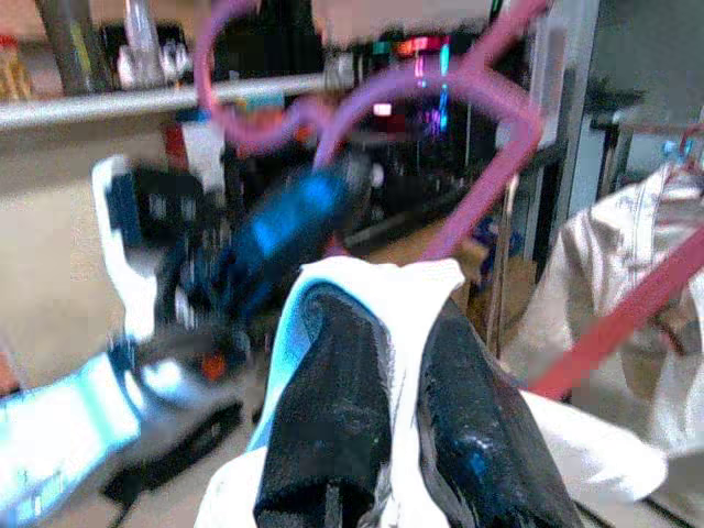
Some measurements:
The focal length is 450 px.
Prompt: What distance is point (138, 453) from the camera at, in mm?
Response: around 224 mm

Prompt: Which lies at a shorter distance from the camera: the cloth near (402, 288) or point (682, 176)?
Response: the cloth near (402, 288)

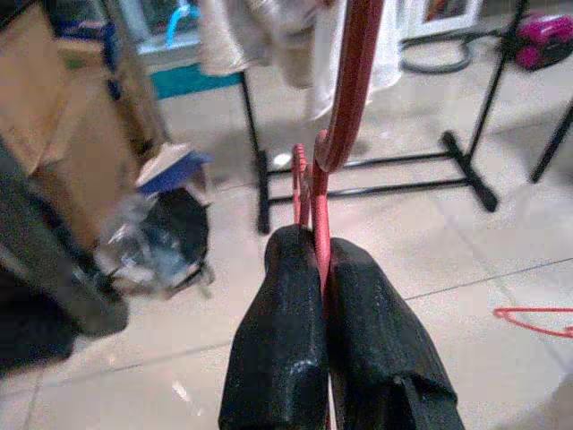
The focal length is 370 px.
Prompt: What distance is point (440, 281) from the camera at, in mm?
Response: around 865 mm

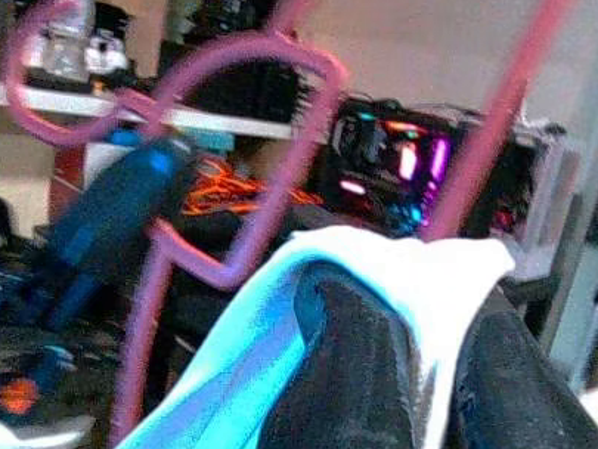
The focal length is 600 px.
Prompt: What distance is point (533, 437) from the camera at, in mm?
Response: around 58 mm

